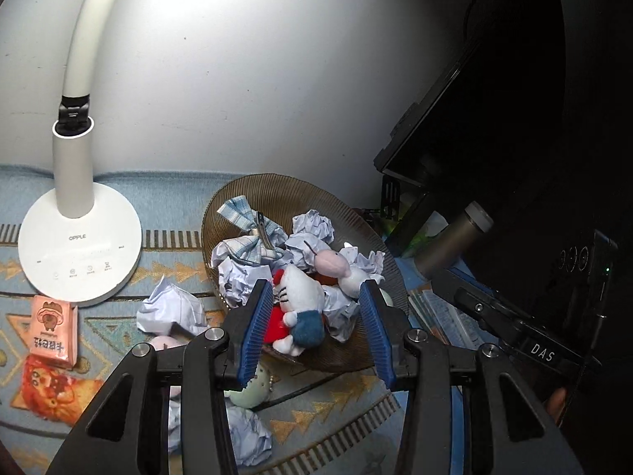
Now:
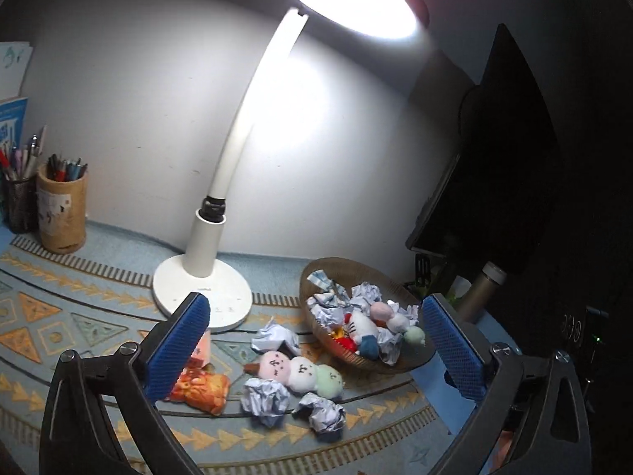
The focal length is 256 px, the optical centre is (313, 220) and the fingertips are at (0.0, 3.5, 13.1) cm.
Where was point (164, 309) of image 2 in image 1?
[28, 277]
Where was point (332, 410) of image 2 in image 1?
[250, 435]
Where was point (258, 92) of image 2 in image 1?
out of view
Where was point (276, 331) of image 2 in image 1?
[166, 304]
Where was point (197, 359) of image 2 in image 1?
[60, 360]
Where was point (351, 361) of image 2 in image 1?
[277, 354]
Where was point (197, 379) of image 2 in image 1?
[63, 394]
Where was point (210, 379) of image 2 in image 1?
[78, 393]
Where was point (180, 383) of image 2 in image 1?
[47, 400]
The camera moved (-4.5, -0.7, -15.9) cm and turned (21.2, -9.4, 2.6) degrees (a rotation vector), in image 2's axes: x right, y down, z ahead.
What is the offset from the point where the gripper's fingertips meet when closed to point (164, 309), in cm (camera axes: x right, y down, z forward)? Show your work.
In image 1: (28, 277)
Lens distortion: too large to triangulate
Estimated depth ≈ 28.5 cm
Right of the camera ≈ -20.0 cm
Down from the camera ≈ 11.8 cm
Offset = (right, down, depth) − fingertips = (-20.0, 11.8, 28.5) − (0.0, 3.5, 13.1) = (-20.0, 8.3, 15.4) cm
Is that point where the fingertips would close? no
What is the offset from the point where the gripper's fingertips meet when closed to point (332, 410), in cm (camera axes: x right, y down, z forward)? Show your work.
In image 1: (250, 435)
Lens distortion: too large to triangulate
Estimated depth ≈ 23.5 cm
Right of the camera ≈ 2.2 cm
Down from the camera ≈ 21.9 cm
Offset = (right, down, depth) − fingertips = (2.2, 21.9, 23.5) − (0.0, 3.5, 13.1) = (2.2, 18.4, 10.4) cm
Is that point where the fingertips would close? no
